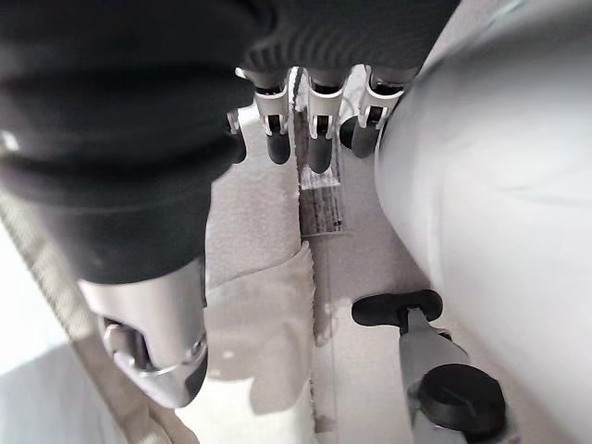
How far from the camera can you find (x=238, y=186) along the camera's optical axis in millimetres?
410

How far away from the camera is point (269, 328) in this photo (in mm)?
476

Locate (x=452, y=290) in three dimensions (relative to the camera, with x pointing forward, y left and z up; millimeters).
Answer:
(145, -84, -27)

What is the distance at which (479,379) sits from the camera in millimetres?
322

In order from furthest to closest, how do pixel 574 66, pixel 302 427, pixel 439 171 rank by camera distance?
pixel 302 427 → pixel 439 171 → pixel 574 66

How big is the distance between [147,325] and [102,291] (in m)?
0.035

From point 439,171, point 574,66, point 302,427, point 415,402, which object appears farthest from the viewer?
point 302,427

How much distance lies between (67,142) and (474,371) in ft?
1.368

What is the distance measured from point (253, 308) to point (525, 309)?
38.6 cm

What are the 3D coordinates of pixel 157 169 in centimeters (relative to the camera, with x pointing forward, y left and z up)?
(7.6, 3.2, 1.7)

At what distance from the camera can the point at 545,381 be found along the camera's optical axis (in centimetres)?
10.6

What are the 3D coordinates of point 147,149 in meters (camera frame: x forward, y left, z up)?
(0.072, 0.033, 0.021)

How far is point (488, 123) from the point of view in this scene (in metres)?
0.112

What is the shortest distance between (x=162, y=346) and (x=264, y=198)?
28.7cm

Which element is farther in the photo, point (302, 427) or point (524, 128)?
point (302, 427)

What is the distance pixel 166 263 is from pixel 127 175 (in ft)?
0.211

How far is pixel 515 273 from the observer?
0.106m

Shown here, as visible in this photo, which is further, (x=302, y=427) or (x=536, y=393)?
(x=302, y=427)

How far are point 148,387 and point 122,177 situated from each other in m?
0.178

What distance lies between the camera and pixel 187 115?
73 mm

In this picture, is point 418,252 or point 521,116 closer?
point 521,116

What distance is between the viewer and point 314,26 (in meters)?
0.106

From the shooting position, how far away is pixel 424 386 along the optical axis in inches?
13.22
